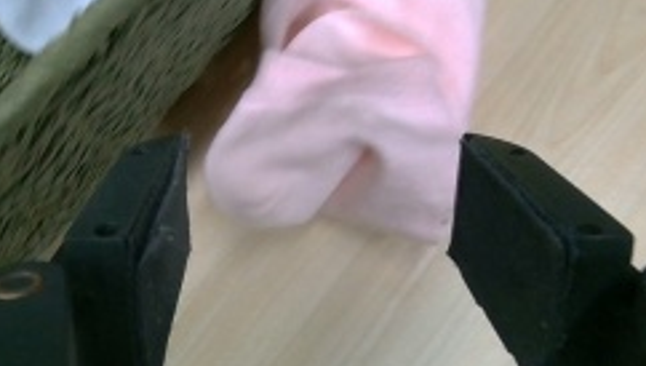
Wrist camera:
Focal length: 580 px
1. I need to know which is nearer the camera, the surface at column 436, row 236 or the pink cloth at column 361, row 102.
pink cloth at column 361, row 102
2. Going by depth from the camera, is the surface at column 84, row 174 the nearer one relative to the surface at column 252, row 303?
Yes
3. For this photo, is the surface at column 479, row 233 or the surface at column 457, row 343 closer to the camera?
surface at column 479, row 233
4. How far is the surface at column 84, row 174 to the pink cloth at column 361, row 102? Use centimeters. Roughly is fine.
9
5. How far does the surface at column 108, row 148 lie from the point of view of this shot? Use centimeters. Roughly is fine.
17
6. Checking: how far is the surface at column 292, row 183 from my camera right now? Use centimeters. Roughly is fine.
21
